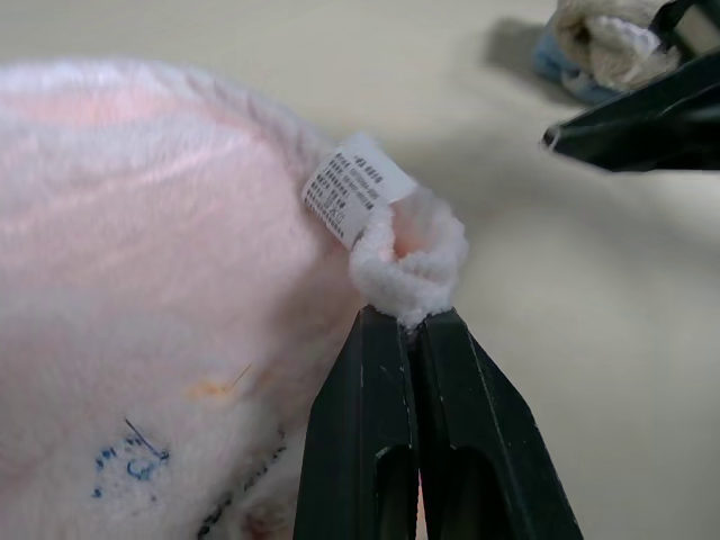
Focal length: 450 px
Work out how far the surface at column 698, row 68 is from the camera's viewpoint.
0.103 m
Distance of the small white label at column 354, row 191 from the lens?
0.108 m
what depth is the surface at column 498, row 133 at
0.253 m
